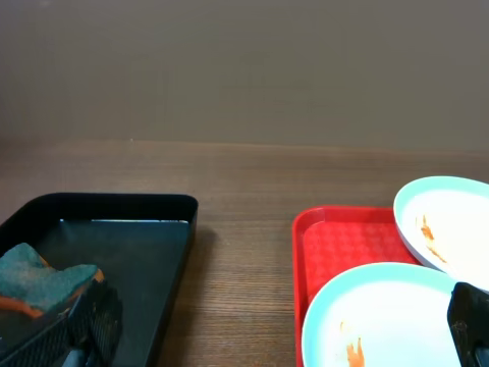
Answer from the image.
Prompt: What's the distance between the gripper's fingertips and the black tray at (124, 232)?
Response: My estimate: 331 mm.

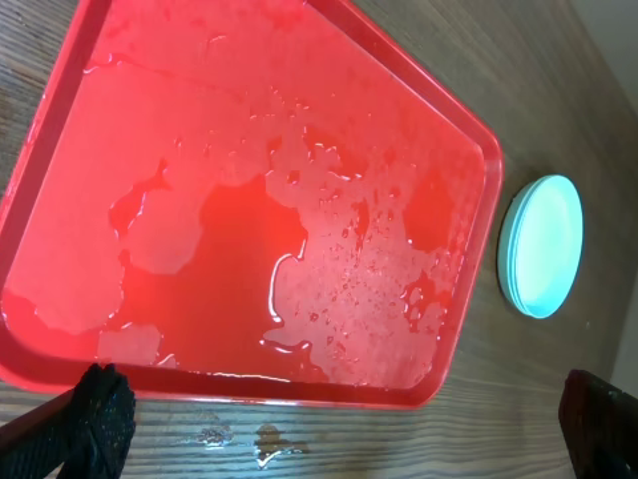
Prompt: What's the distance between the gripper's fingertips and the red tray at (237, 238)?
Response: My estimate: 220 mm.

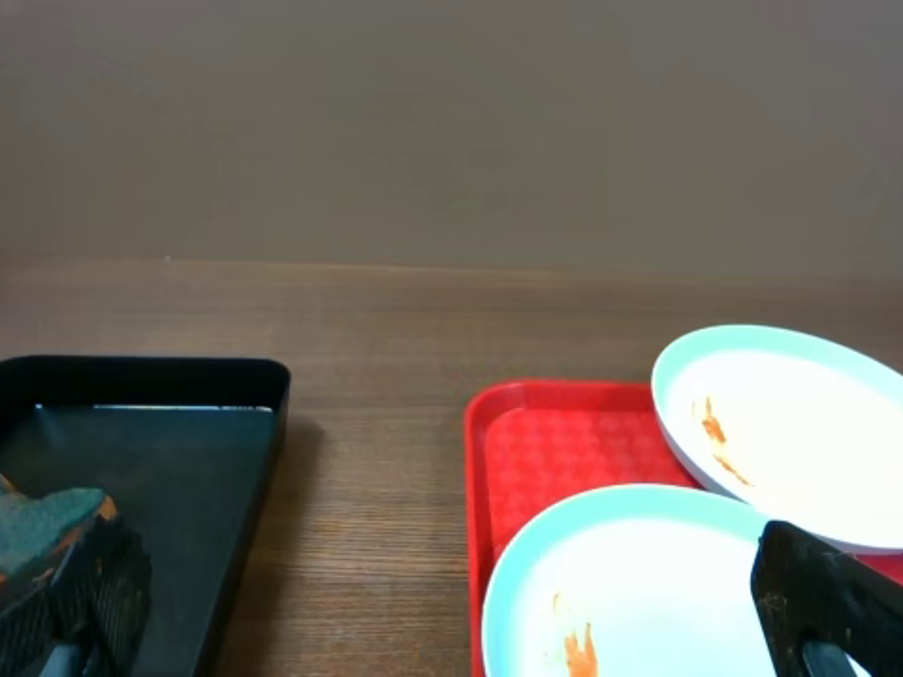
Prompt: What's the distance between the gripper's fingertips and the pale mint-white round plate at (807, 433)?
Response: My estimate: 376 mm.

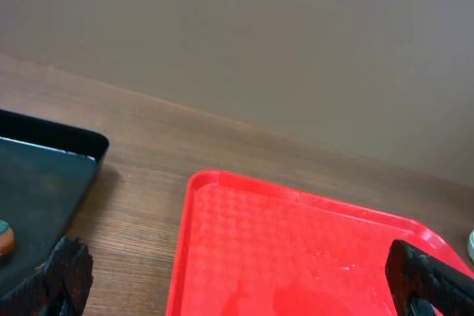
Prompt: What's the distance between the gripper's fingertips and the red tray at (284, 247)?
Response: My estimate: 274 mm.

